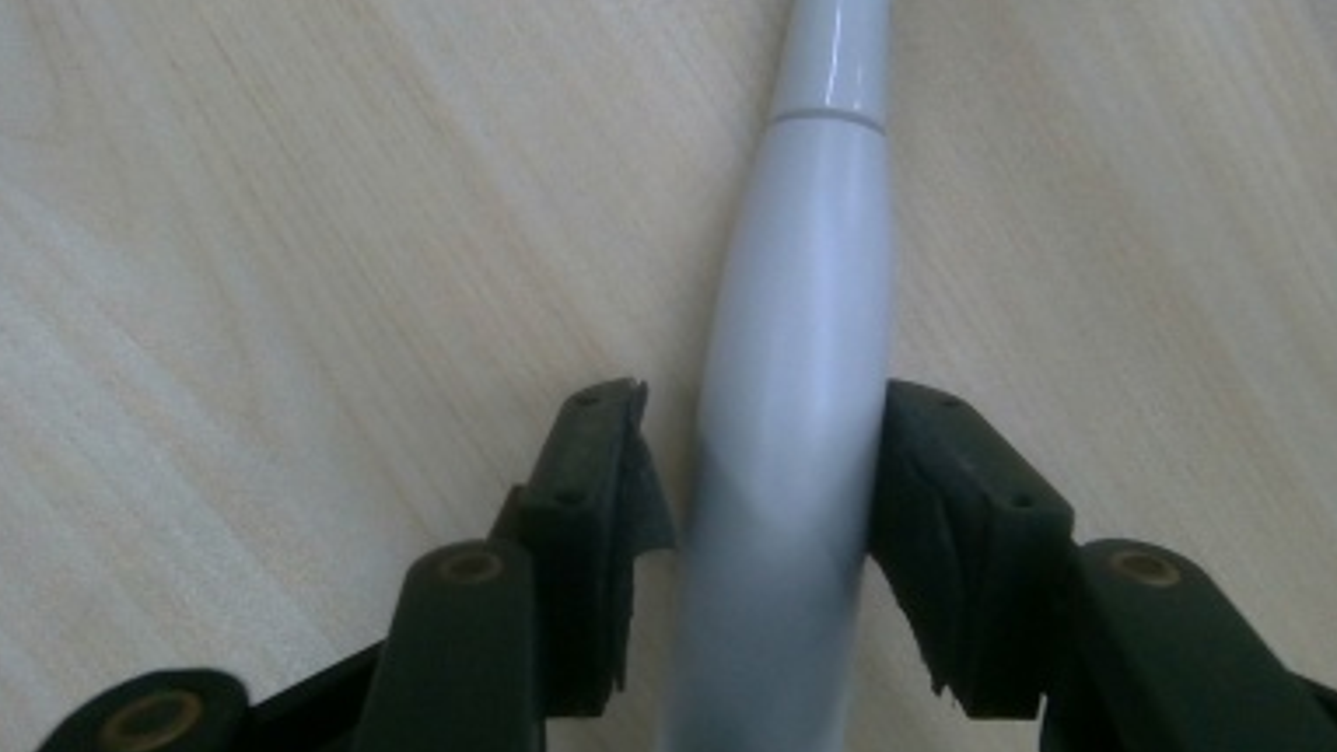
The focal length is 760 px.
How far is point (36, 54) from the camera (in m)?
0.104
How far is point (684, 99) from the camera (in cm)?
11.4
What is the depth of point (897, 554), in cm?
8.7
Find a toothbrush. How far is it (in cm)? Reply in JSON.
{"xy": [799, 337], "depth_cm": 8.7}
